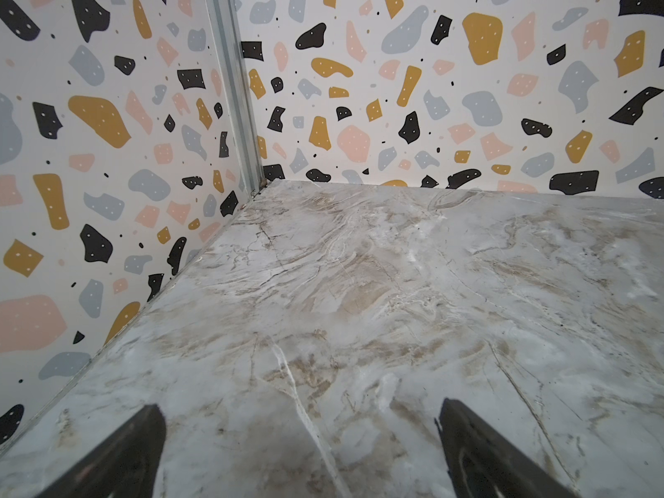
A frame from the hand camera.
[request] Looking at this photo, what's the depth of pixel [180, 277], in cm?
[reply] Somewhere near 31.5 centimetres.
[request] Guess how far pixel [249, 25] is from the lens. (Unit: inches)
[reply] It's about 17.1 inches away.
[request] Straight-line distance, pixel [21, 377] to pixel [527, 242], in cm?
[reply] I'd say 53.9 centimetres.
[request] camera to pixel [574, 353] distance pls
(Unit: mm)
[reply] Around 236 millimetres.
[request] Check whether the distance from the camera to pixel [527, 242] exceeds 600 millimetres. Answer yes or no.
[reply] no
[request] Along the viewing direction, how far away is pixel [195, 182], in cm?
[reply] Roughly 41.7 centimetres.
